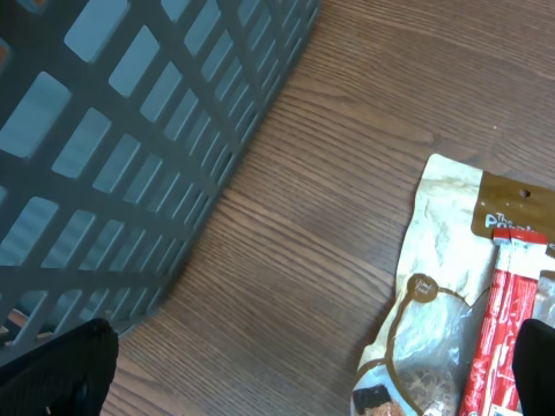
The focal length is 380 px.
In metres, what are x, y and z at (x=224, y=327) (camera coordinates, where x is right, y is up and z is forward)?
(-0.041, -0.095, 0.303)

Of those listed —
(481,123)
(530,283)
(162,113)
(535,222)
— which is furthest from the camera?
(481,123)

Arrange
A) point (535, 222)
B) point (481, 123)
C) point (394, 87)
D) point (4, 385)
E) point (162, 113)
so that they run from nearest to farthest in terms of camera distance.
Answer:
1. point (4, 385)
2. point (162, 113)
3. point (535, 222)
4. point (481, 123)
5. point (394, 87)

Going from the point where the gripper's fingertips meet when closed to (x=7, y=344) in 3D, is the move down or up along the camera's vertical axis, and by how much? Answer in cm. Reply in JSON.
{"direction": "down", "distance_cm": 1.9}

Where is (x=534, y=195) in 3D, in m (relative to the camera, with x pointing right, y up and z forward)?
(0.201, 0.010, 0.275)

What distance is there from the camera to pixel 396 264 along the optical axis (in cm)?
28.8

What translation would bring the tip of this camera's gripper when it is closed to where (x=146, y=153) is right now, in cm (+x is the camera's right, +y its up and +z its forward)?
(-6.6, 5.9, 8.1)

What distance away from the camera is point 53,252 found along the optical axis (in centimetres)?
15.2

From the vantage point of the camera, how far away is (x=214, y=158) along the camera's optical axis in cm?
24.9

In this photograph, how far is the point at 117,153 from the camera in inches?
6.21

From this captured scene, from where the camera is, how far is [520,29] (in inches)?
12.34

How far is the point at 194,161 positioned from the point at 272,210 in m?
0.106

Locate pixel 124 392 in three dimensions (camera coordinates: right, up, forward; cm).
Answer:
(-12.1, -14.7, 30.7)

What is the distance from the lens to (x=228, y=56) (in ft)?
0.662

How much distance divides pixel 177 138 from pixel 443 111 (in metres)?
0.229

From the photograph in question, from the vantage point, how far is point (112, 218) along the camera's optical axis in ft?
0.581

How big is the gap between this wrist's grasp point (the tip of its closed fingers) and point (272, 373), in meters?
0.215

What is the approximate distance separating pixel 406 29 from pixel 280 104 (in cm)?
13.5

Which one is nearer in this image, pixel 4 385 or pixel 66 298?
pixel 4 385

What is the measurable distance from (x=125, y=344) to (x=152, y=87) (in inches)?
9.32

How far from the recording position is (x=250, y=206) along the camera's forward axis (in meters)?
0.322

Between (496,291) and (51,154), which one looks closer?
(51,154)

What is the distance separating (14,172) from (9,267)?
0.118ft

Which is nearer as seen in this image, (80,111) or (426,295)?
(80,111)

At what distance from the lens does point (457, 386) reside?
0.786 ft

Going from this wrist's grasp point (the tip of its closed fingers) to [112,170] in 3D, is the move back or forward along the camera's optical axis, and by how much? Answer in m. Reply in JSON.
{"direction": "forward", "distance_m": 0.066}

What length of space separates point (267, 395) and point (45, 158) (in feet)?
0.767
